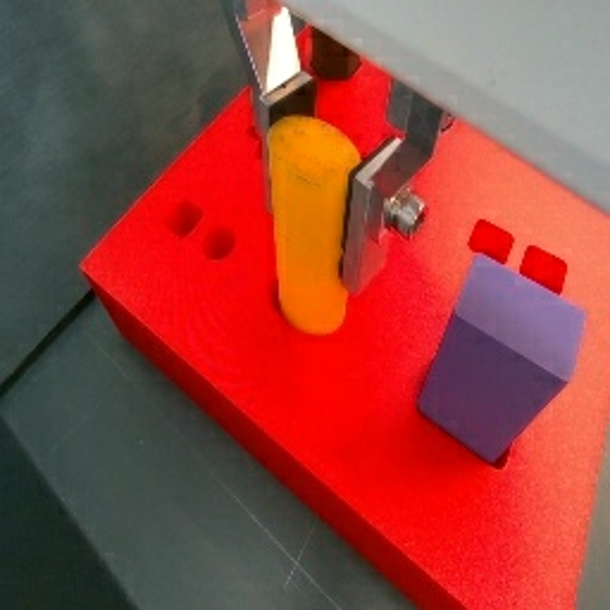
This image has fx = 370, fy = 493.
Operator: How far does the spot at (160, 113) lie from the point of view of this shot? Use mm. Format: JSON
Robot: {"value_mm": 264}
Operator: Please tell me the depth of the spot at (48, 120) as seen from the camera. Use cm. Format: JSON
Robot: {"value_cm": 22.4}
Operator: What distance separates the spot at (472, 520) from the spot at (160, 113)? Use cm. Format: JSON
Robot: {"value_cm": 26.2}
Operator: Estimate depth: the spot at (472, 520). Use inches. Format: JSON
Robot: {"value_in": 5.0}
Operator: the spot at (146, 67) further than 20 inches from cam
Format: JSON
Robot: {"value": false}
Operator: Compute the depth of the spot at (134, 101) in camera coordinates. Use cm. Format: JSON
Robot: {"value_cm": 25.3}
